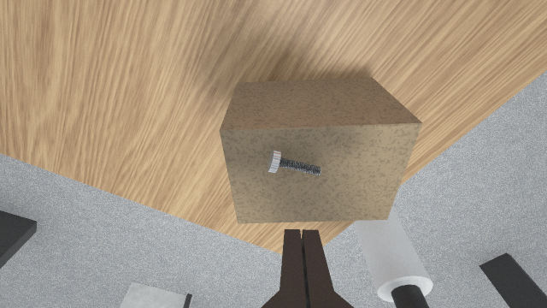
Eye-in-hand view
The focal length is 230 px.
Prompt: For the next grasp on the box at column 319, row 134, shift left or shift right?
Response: right

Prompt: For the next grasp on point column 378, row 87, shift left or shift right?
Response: right

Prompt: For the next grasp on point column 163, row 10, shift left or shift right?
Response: left

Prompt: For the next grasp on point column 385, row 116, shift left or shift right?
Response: right

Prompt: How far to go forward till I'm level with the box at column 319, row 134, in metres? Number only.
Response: 0.060

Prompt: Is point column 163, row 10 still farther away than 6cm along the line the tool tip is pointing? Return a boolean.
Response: True

